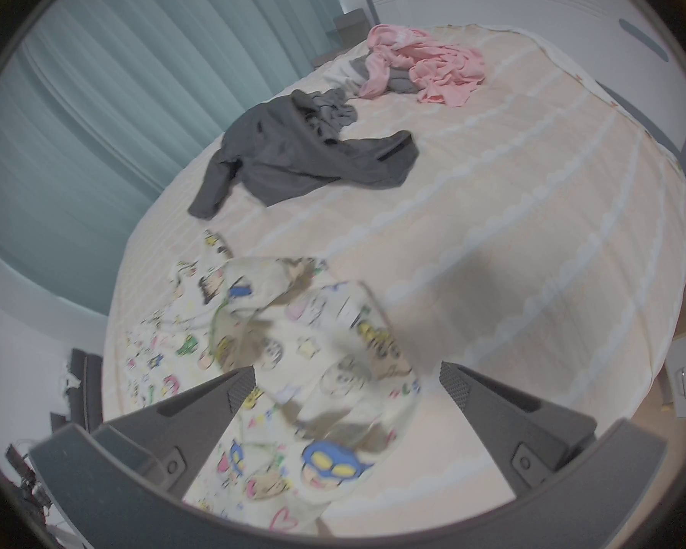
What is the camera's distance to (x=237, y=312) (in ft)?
0.539

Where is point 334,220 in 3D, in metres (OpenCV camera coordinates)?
(-0.010, -0.063, 0.230)

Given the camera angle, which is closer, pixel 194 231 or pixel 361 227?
pixel 361 227

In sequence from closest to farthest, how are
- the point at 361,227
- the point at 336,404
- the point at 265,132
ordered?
1. the point at 336,404
2. the point at 361,227
3. the point at 265,132

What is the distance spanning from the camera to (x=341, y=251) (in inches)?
8.25

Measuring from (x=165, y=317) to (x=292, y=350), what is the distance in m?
0.307

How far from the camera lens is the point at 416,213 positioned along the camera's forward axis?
0.194m

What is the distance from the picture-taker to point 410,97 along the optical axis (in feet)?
0.984

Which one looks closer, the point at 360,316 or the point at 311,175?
the point at 360,316

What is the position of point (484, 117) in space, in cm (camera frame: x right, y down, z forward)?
(21.7, -23.7, 21.0)

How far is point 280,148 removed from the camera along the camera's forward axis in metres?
0.236

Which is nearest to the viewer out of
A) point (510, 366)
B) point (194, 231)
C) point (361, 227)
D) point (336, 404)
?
point (510, 366)

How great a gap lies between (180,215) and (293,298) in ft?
1.885

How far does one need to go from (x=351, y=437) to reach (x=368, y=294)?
126mm

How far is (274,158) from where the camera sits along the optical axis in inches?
9.44

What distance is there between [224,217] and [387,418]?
408 mm

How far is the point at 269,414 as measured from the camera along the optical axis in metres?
0.167

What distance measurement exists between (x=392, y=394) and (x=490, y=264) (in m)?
0.137

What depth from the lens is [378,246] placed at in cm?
19.6

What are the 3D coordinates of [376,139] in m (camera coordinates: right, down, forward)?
(0.047, -0.191, 0.245)

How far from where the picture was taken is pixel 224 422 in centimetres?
6.1

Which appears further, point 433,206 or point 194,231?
point 194,231

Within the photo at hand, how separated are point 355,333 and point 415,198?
155 mm
